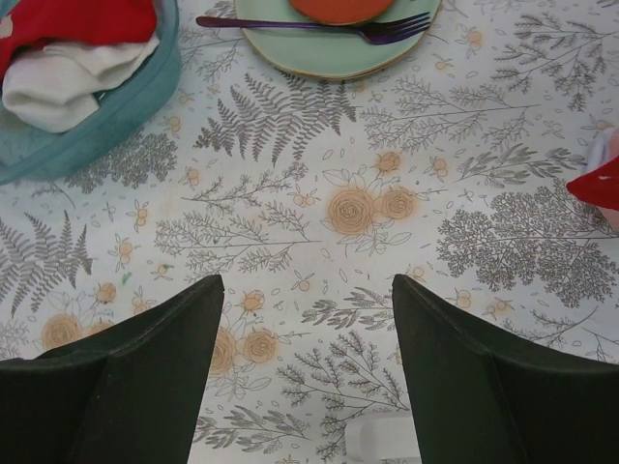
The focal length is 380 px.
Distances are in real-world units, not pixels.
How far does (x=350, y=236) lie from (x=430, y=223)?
7.0 cm

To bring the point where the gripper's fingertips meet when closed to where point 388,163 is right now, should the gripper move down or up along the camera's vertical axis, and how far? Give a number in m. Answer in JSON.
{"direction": "up", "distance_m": 0.084}

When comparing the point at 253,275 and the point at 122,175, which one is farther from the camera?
the point at 122,175

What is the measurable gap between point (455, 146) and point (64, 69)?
378 mm

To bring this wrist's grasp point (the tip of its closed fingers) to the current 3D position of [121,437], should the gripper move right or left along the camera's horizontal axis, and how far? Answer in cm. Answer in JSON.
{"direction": "left", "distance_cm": 3.5}

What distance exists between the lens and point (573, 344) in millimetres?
299

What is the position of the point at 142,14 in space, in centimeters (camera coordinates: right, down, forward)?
(-16.2, -21.5, 36.4)

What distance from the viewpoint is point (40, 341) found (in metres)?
0.349

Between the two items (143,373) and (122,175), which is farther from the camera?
(122,175)

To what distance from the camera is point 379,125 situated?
1.144 feet

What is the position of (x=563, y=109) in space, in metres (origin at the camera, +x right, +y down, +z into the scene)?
(0.224, -0.112, 0.332)

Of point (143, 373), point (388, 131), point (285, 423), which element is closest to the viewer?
point (143, 373)

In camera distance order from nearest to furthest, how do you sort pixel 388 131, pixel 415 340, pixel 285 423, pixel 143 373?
pixel 143 373 < pixel 415 340 < pixel 285 423 < pixel 388 131

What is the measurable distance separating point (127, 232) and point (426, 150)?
288mm

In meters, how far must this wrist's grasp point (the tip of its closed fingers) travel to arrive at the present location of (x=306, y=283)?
0.184

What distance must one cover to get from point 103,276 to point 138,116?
0.152 m

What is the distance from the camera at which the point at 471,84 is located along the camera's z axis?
34.6 centimetres

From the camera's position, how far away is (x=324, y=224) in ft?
1.111

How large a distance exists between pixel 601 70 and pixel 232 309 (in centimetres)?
39.0

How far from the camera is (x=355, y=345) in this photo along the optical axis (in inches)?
12.52

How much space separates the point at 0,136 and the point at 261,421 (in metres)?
0.391

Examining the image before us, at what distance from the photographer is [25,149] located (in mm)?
387

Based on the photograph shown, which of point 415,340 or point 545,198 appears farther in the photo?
point 545,198

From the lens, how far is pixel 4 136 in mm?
392

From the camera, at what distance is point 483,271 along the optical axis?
0.317 m

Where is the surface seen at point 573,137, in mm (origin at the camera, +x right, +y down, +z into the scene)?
(229, -86, 327)

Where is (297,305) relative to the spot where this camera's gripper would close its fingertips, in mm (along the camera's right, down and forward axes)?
(-9, 41, 180)
